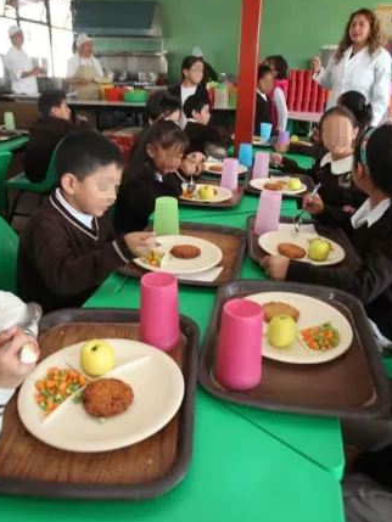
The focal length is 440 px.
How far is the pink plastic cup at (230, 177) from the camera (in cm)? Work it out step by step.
Opposite edges: (230, 157), (229, 190)
Actual size ≈ 16.9 cm
Apparent size = √((230 - 229)² + (190 - 157)²) = 33 px
Depth = focal length × actual size / apparent size = 440 × 16.9 / 33 = 225.3 cm
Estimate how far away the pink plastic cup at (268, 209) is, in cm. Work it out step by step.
Opposite edges: (269, 189), (261, 234)
Actual size ≈ 16.9 cm
Apparent size = √((269 - 261)² + (234 - 189)²) = 46 px
Depth = focal length × actual size / apparent size = 440 × 16.9 / 46 = 161.7 cm
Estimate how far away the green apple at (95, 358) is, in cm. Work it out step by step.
Opposite edges: (97, 339), (97, 377)
Actual size ≈ 7.4 cm
Apparent size = 377 - 339 = 38 px
Depth = focal length × actual size / apparent size = 440 × 7.4 / 38 = 85.7 cm
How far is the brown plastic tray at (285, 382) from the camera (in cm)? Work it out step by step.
Opposite edges: (199, 355), (388, 378)
Actual size ≈ 37.3 cm
Apparent size = √((388 - 199)² + (378 - 355)²) = 190 px
Depth = focal length × actual size / apparent size = 440 × 37.3 / 190 = 86.4 cm
